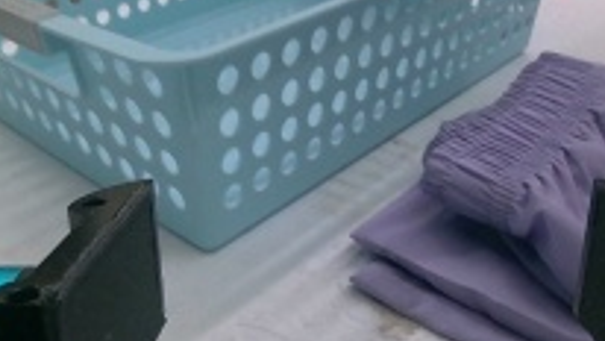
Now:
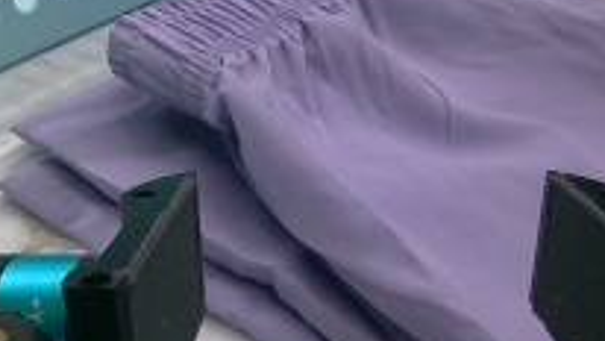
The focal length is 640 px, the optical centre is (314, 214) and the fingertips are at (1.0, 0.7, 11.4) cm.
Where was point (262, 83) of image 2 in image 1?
[560, 201]
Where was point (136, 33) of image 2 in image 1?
[448, 163]
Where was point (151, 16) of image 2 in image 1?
[452, 148]
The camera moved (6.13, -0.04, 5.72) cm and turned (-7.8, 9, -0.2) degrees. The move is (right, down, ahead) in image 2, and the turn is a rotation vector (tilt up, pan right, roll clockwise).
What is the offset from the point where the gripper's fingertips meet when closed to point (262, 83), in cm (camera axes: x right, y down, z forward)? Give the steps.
Same point in image 1: (560, 201)
Lens distortion: small
Without the rotation = (560, 201) rotated by (7.8, -9, 0.2) degrees = (453, 116)
Disparity in x = 453 - 262 = 191 px
Pixels from centre = 453 - 314 = 139 px
Depth = (focal length · move right - pixels from centre · move ahead) / disparity = (640 · 6.13 - 139 · 5.72) / 191 = (3923.2 - 795.08) / 191 = 3128.12 / 191 = 16.4 cm
Right of the camera = (x - centre x) · depth / focal length = (262 - 314) · 16.4 / 640 = -1.3 cm
Down from the camera = (y - centre y) · depth / focal length = (83 - 214) · 16.4 / 640 = -3.4 cm
Offset = (right, down, depth) - fingertips = (-1.3, -3.4, 16.4) - (1.0, 0.7, 11.4) = (-2.3, -4.1, 5.0) cm
Between the fingers? no
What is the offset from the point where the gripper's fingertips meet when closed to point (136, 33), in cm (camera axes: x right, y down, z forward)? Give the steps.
Same point in image 1: (448, 163)
Lens distortion: small
Without the rotation = (448, 163) rotated by (7.8, -9, 0.2) degrees = (347, 76)
Disparity in x = 347 - 136 = 211 px
Pixels from centre = 347 - 314 = 33 px
Depth = (focal length · move right - pixels from centre · move ahead) / disparity = (640 · 6.13 - 33 · 5.72) / 211 = (3923.2 - 188.76) / 211 = 3734.44 / 211 = 17.7 cm
Right of the camera = (x - centre x) · depth / focal length = (136 - 314) · 17.7 / 640 = -4.9 cm
Down from the camera = (y - centre y) · depth / focal length = (33 - 214) · 17.7 / 640 = -5.0 cm
Offset = (right, down, depth) - fingertips = (-4.9, -5.0, 17.7) - (1.0, 0.7, 11.4) = (-5.9, -5.7, 6.3) cm
Between the fingers? no
